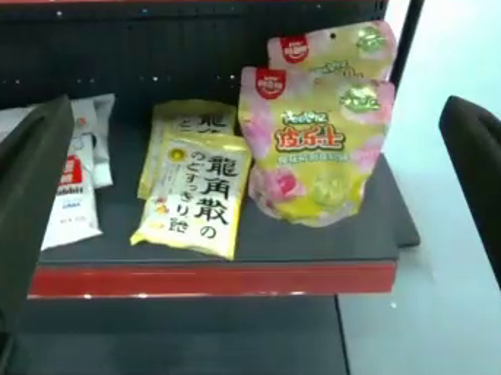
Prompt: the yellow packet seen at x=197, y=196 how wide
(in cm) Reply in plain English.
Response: In reality, the yellow packet seen at x=197, y=196 is 12.0 cm wide.

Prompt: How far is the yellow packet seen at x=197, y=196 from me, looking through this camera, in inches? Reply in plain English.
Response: The estimated depth of the yellow packet seen at x=197, y=196 from the camera is 25.1 in.

